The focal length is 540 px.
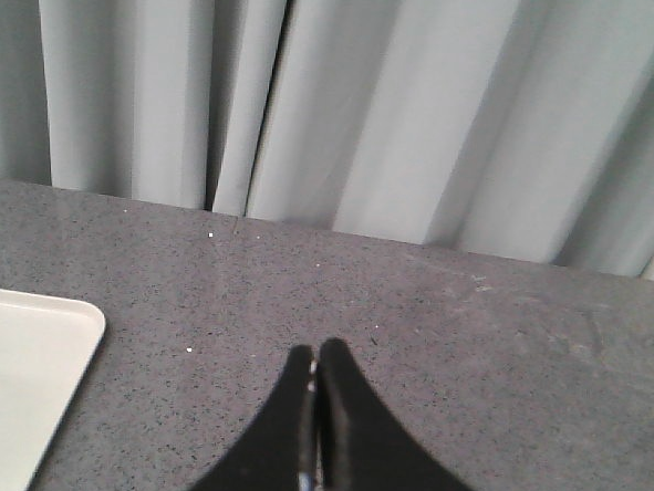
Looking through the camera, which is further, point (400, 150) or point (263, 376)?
point (400, 150)

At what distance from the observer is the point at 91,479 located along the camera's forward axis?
384 millimetres

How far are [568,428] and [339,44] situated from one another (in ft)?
1.434

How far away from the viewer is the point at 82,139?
0.642m

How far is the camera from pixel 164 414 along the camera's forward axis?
17.25 inches

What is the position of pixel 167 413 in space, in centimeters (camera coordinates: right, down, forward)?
(-12.8, 13.4, 44.0)

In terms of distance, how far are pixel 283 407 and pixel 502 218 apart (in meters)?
0.683

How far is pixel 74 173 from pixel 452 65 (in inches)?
18.18

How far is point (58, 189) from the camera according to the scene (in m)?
0.660

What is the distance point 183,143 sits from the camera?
24.74 inches

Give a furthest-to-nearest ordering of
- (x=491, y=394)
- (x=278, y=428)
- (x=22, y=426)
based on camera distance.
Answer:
(x=491, y=394)
(x=22, y=426)
(x=278, y=428)

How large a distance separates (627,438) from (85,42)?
66.5 cm

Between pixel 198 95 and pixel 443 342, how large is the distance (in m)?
0.375

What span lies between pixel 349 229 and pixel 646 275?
1.339 feet

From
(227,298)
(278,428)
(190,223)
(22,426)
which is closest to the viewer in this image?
(278,428)

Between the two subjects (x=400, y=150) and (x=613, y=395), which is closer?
(x=613, y=395)

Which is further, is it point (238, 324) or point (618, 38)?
point (618, 38)

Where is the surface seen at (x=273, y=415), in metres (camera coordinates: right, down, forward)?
(-0.008, 0.026, 0.084)

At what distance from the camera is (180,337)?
50.5cm

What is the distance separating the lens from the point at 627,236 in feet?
2.385

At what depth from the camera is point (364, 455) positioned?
0.237 feet

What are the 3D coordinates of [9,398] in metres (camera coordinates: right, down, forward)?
(-0.244, 0.118, 0.419)

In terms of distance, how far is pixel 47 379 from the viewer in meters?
0.439
